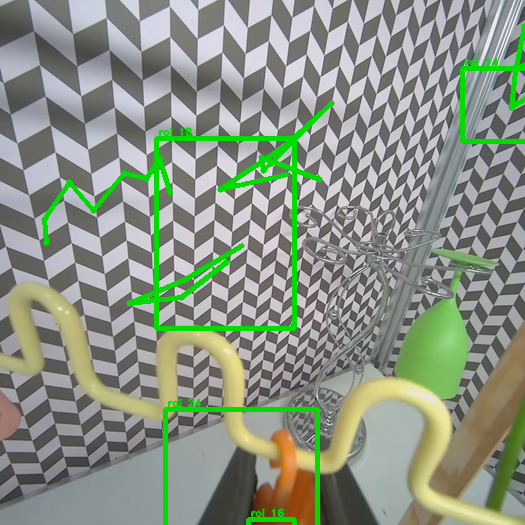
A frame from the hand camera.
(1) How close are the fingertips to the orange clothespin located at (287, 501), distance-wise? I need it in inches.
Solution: The gap is 0.9 inches.
